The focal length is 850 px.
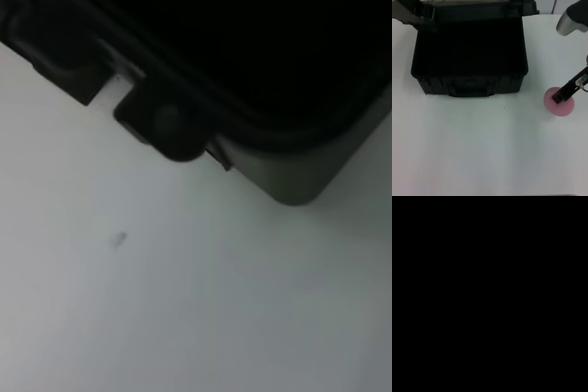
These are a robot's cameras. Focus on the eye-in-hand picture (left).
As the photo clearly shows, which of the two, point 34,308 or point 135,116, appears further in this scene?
point 34,308

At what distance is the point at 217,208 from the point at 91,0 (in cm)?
10.0

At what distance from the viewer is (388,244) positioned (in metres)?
0.26

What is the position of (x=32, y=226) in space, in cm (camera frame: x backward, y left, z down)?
(-27.5, 5.3, 1.0)

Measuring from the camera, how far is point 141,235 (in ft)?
0.88

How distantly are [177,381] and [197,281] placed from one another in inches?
1.22

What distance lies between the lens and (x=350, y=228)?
0.26 metres

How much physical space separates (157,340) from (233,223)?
4.3 cm

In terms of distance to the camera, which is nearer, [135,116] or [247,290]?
[135,116]

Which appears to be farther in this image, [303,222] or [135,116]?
[303,222]

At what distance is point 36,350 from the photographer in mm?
269

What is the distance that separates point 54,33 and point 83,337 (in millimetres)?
109

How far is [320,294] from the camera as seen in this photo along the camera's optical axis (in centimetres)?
25.8

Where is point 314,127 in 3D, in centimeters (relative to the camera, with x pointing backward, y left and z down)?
(-16.5, -2.3, -1.3)

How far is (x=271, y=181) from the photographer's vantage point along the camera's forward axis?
9.17 inches

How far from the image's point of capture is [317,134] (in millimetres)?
164

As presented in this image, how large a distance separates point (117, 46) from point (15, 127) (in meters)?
0.11

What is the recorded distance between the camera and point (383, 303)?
25.6 cm

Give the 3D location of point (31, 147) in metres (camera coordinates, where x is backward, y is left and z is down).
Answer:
(-0.278, 0.054, -0.016)

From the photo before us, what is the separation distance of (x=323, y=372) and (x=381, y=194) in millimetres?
56

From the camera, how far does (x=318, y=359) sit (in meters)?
0.26
